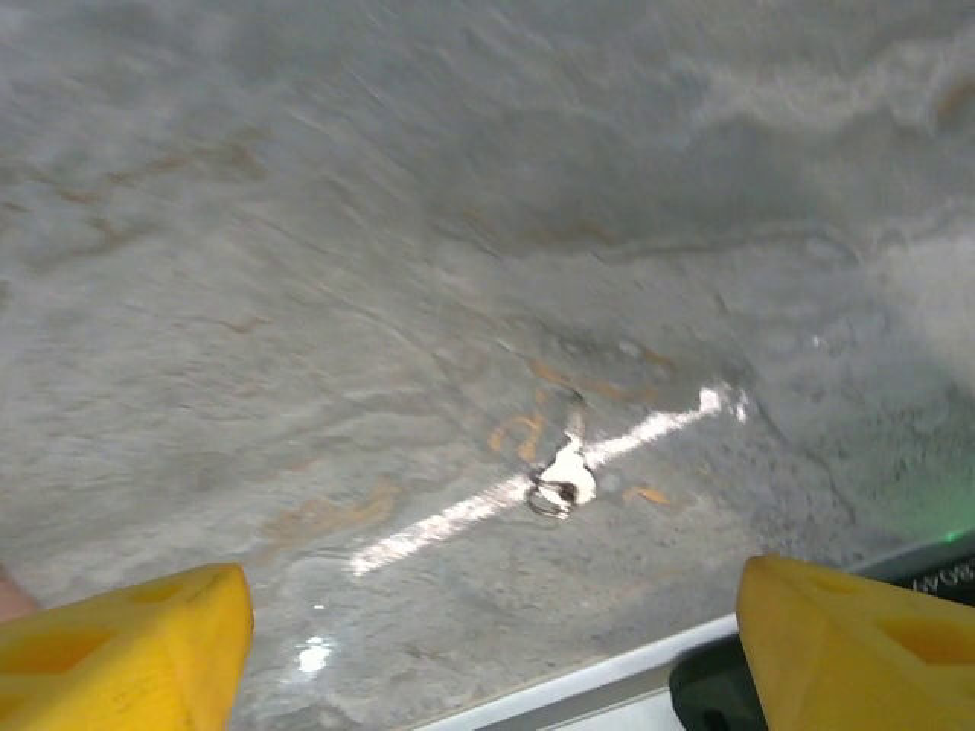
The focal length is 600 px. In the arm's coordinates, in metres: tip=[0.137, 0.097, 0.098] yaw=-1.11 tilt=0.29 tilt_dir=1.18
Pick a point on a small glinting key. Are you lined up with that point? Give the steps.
Small glinting key: at (561, 482)
Where the gripper would land: (548, 422)
Gap right in the picture ≈ 0.004 m
Gap up in the picture ≈ -0.019 m
Picture right, in the arm's axes = (cos(yaw), sin(yaw)) = (cos(-1.11), sin(-1.11)) = (0.445, -0.896)
Picture up, in the arm's axes = (-sin(yaw), cos(yaw)) = (0.896, 0.445)
Move = gap right × picture right + gap up × picture up = 0.004 × (0.445, -0.896) + (-0.019) × (0.896, 0.445) = (-0.015, -0.012) m
New position = tip + move = (0.137, 0.097) + (-0.015, -0.012) = (0.122, 0.085) m
Distance to move = √((-0.015)² + (-0.012)²) = 0.019 m
Lined up (within 0.02 m)? 0.019 < 0.02, so yes
